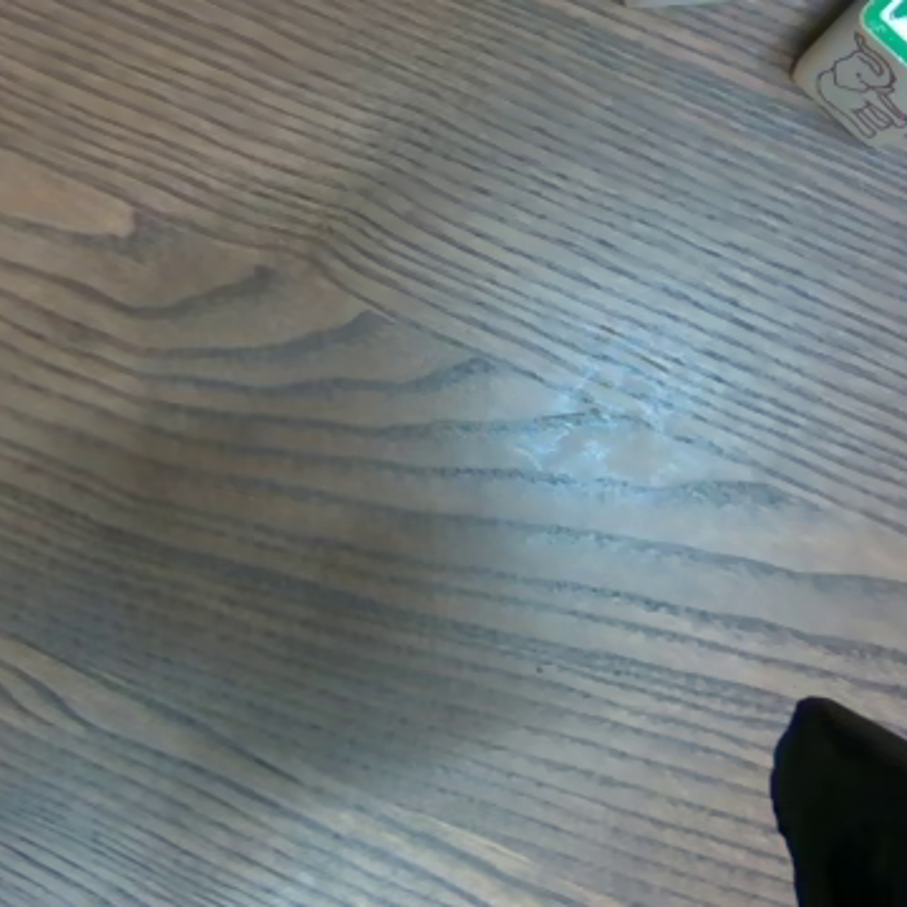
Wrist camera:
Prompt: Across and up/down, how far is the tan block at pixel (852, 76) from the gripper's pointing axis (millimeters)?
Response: 122 mm to the right and 68 mm up

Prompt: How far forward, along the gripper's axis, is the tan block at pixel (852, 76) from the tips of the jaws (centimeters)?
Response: ~14.1 cm

